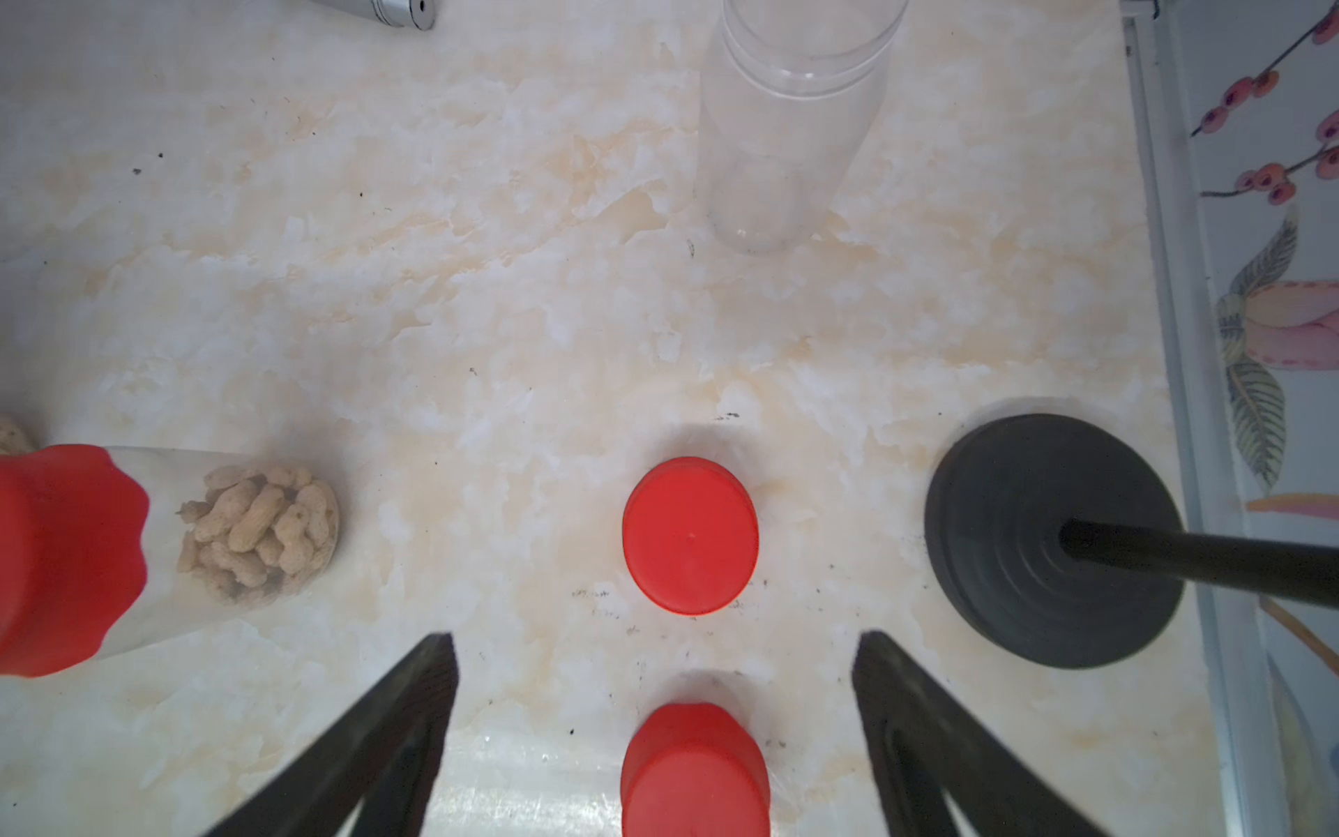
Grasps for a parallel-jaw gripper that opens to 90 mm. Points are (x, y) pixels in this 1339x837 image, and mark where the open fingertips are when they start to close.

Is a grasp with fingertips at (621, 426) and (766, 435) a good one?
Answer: No

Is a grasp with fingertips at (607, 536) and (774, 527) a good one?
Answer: Yes

